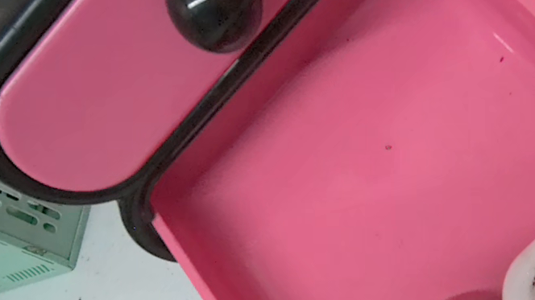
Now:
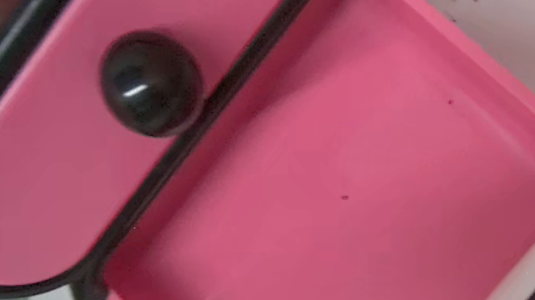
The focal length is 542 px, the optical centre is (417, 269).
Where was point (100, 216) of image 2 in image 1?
[153, 134]
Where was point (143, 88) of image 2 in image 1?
[205, 0]
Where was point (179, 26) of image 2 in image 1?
out of view
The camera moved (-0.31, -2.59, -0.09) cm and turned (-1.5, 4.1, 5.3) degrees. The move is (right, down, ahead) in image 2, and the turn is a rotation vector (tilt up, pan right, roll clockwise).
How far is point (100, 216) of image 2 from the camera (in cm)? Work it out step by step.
Match in image 1: (153, 134)
Lens distortion: small, but non-square pixels can throw off triangulation
Depth: about 20.2 cm
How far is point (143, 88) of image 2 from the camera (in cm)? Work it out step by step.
Match in image 1: (205, 0)
Lens distortion: small, but non-square pixels can throw off triangulation
Depth: about 16.6 cm
